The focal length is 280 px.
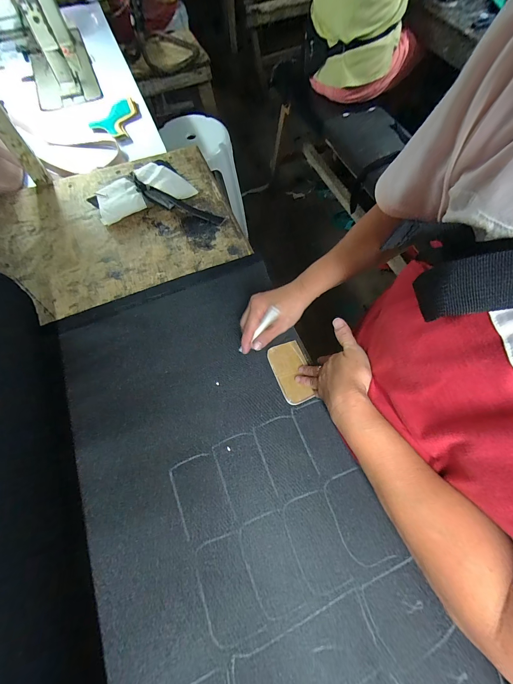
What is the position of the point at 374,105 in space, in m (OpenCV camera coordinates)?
(0.474, -0.948, 1.130)

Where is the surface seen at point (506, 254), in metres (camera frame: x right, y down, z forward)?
(0.132, -0.046, 0.146)

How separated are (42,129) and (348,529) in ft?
3.711

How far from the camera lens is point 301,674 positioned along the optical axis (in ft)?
0.997

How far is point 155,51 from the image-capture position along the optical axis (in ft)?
4.297

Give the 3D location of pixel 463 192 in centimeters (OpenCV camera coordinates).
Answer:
(13.6, -9.8, 18.3)

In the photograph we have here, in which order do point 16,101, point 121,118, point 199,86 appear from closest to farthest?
1. point 121,118
2. point 16,101
3. point 199,86

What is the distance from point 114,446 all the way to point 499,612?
1.434ft

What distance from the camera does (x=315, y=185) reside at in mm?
1635

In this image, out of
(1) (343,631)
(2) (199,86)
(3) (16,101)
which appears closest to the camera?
(1) (343,631)

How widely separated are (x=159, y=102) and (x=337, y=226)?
137.1 cm

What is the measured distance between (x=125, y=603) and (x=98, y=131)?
3.306 ft

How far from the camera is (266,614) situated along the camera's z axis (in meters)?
0.325

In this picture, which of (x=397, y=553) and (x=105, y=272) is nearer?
(x=397, y=553)

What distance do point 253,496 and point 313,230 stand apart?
1507 millimetres

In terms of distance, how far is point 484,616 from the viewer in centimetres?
18.2

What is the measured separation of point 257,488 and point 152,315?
1.110ft

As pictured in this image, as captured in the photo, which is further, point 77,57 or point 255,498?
point 77,57

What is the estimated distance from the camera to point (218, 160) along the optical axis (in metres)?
1.039

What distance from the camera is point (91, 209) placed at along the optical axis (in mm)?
613

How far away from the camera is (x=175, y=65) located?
4.209 feet

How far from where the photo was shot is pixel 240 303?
512 millimetres

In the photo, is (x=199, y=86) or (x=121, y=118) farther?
(x=199, y=86)
